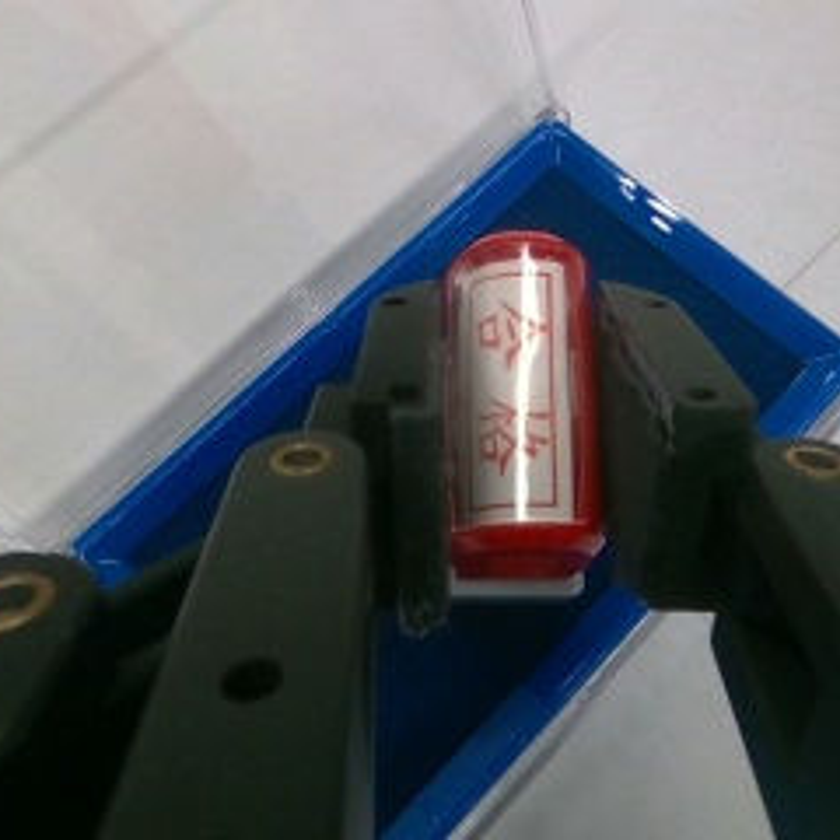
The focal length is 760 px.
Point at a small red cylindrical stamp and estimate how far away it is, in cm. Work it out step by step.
Position in the image: (519, 306)
Opposite edges: (513, 232), (529, 578)
Size in the image = √((529 − 513)² + (578 − 232)²) = 346 px
True size ≈ 4.8 cm
Distance from the camera = focal length × true size ÷ size in the image = 760 × 4.8 ÷ 346 = 10.5 cm
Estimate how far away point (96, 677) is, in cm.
6.3
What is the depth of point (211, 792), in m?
0.045
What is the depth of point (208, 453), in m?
0.142
